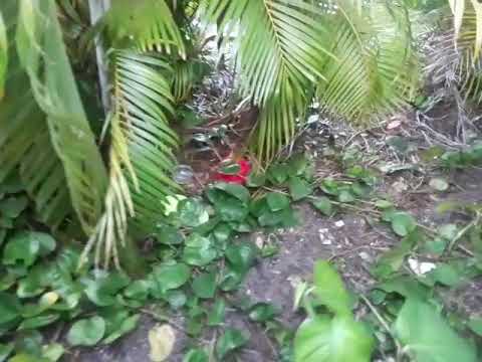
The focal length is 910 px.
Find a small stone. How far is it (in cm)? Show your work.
Pixel: (421, 266)
Edges: (409, 264), (435, 267)
Size in pixels = sqrt((435 - 409)^2 + (267 - 264)^2) = 26 px
Physical size ≈ 6.1 cm
Distance = focal length * physical size / size in pixels = 910 * 6.1 / 26 = 213.5 cm
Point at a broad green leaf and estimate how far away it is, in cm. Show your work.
Pixel: (331, 289)
Edges: (317, 261), (345, 315)
Size in pixels = sqrt((345 - 317)^2 + (315 - 261)^2) = 61 px
Physical size ≈ 9.9 cm
Distance = focal length * physical size / size in pixels = 910 * 9.9 / 61 = 147.7 cm
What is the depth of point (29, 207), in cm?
197.2
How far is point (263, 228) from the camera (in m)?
2.23
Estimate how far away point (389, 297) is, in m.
2.03
